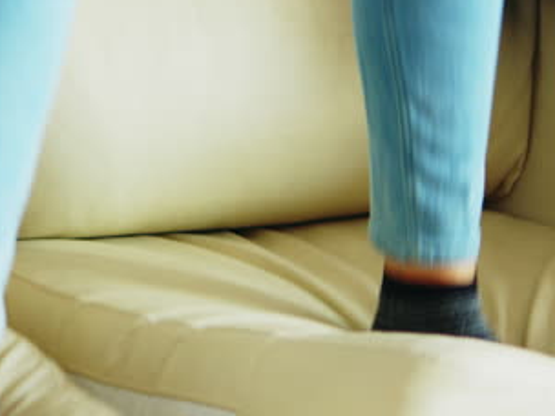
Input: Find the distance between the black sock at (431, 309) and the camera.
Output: Roughly 4.3 ft
